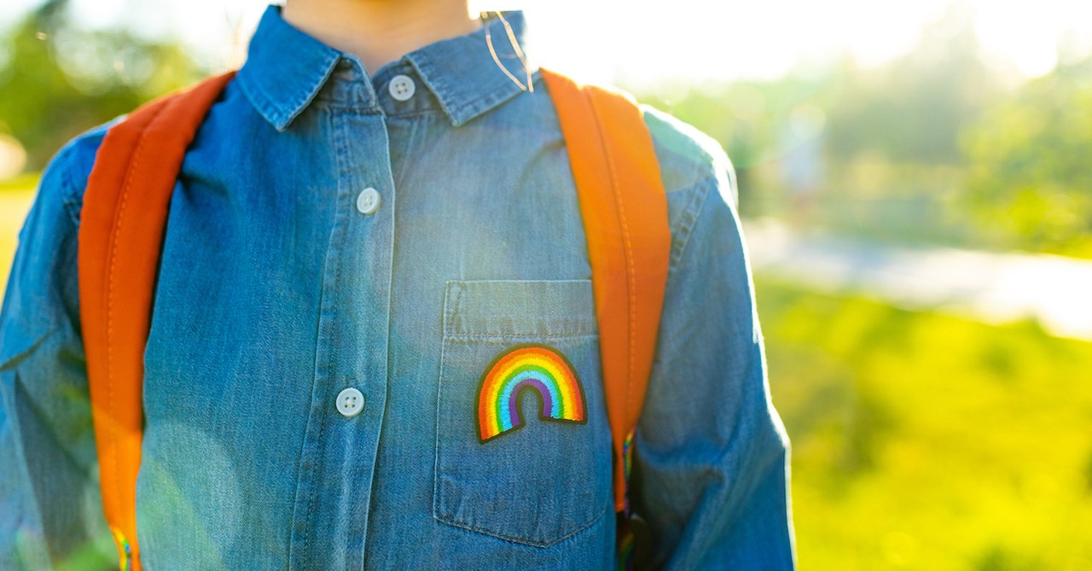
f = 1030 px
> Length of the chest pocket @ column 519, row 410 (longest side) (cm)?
Judging from the image, the chest pocket @ column 519, row 410 is about 11.6 cm long.
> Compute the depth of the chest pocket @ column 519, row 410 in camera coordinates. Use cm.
Along the camera's viewing axis, the chest pocket @ column 519, row 410 is 45.3 cm out.
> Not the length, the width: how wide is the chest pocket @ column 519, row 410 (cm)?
The width across the chest pocket @ column 519, row 410 works out to 7.3 cm.
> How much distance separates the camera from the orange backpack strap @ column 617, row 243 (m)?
Looking through the camera, the orange backpack strap @ column 617, row 243 is about 0.467 m away.
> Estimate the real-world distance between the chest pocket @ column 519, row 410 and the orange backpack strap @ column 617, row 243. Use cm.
distance from the chest pocket @ column 519, row 410 to the orange backpack strap @ column 617, row 243 is roughly 8.7 cm
